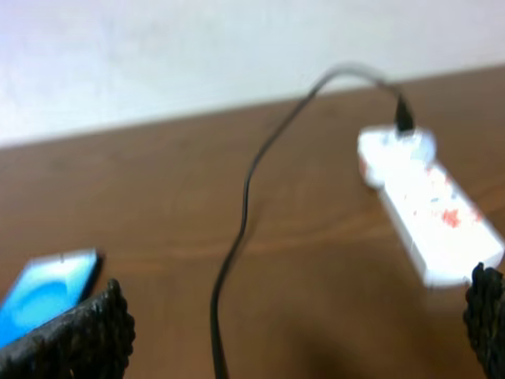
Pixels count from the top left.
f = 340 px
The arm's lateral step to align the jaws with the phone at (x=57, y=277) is 22cm left.
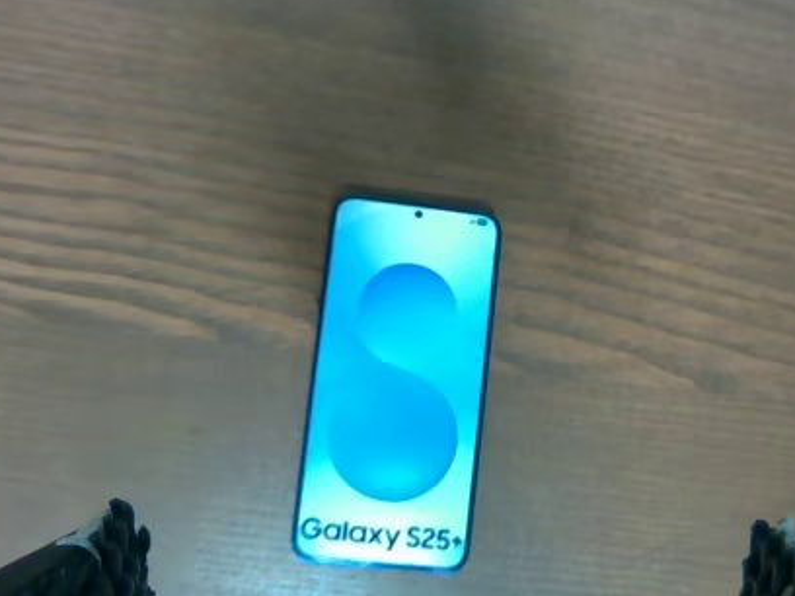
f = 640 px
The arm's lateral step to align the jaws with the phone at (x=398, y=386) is 2cm left.
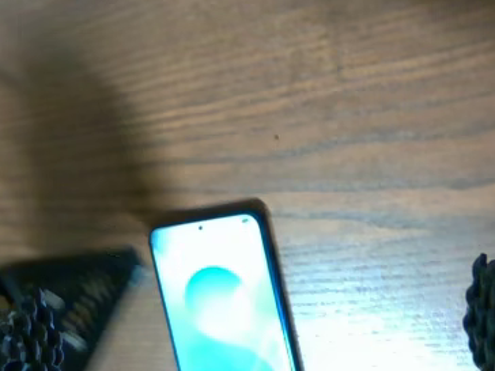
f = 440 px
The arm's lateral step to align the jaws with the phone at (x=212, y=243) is 2cm left.
